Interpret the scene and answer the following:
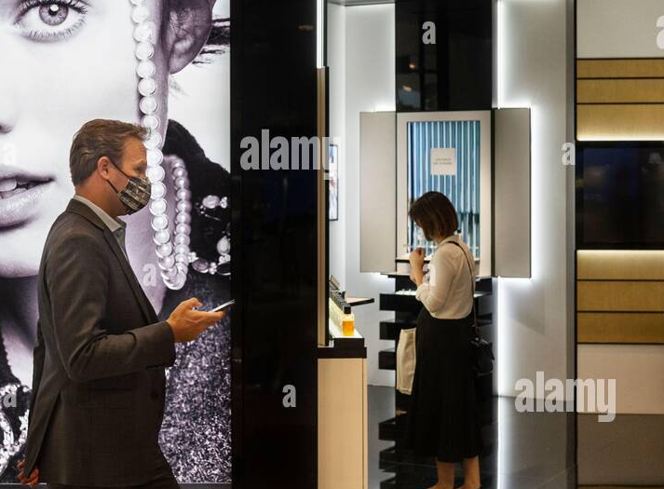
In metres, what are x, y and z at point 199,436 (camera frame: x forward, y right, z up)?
(3.52, -0.48, -0.69)

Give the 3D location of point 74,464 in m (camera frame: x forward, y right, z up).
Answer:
(3.02, -0.79, -0.68)

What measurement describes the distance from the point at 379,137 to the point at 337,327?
368 centimetres

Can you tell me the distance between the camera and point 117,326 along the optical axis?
9.89ft

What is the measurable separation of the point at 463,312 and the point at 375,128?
320 cm

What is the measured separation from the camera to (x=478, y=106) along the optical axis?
24.9 ft

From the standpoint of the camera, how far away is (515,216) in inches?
296

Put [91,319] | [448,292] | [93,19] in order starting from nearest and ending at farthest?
[91,319] < [93,19] < [448,292]

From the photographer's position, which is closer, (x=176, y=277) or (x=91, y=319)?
(x=91, y=319)

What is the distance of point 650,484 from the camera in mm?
5313

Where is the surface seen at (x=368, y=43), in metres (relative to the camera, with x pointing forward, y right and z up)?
(7.84, 0.29, 1.62)

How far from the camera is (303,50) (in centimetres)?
345

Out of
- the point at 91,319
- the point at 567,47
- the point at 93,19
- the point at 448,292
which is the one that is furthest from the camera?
the point at 567,47

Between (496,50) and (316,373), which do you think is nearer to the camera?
(316,373)

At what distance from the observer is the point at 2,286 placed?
11.4ft

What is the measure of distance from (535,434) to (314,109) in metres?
3.75

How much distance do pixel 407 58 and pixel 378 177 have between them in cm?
97

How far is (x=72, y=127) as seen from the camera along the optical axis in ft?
11.2

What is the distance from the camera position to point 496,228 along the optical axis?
7.63 metres

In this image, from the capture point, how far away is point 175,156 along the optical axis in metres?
3.44

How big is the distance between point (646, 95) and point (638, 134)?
29 cm

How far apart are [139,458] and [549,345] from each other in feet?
16.3

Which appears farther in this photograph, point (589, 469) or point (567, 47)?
point (567, 47)
